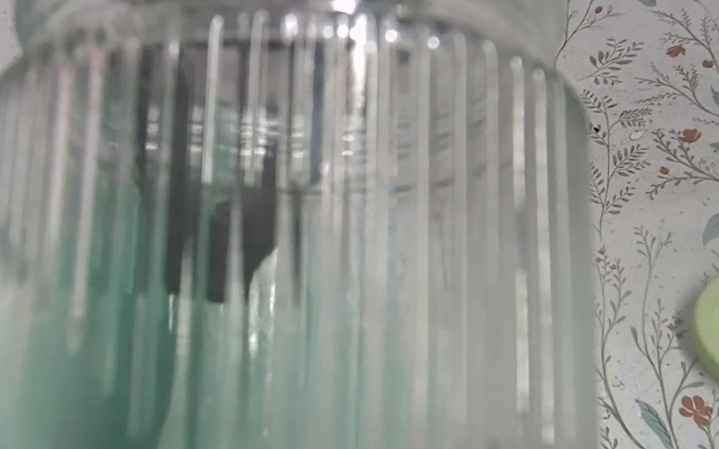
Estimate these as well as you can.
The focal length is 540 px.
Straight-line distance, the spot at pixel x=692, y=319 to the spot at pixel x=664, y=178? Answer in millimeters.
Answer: 108
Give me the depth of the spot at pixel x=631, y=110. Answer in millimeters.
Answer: 467
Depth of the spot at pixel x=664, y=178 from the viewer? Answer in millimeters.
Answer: 428
